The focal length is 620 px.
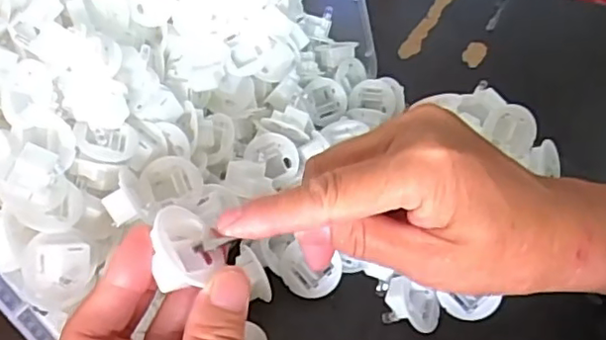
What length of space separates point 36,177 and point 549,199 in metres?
0.227

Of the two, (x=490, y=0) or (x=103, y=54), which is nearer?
(x=103, y=54)

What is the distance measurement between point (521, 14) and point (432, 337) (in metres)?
0.339

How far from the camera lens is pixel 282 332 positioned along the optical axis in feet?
1.070

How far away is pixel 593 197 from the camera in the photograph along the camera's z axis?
10.59 inches

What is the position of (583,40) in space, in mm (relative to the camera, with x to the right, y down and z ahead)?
(233, -108, 515)

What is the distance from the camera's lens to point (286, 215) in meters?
0.232

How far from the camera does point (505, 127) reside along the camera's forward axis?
374 millimetres

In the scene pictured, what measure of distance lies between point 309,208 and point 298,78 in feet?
0.631

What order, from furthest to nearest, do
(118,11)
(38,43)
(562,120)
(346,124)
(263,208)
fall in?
(562,120) → (346,124) → (118,11) → (38,43) → (263,208)

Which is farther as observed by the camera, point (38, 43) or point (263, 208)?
point (38, 43)

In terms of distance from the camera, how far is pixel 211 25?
1.237 ft

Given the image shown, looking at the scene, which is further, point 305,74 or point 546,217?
point 305,74

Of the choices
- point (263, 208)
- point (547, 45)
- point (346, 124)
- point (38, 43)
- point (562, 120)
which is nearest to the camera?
point (263, 208)

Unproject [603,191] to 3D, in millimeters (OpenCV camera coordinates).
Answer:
(135, 10, 279)

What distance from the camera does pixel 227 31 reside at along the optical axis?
38.3cm

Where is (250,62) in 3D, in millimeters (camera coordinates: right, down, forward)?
(-33, -67, 385)

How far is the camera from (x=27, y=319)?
270mm

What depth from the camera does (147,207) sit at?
32.2cm

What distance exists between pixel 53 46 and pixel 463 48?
0.328 metres

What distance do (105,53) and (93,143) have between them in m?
0.048

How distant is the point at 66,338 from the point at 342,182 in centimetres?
10.9

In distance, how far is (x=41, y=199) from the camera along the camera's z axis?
0.956 feet
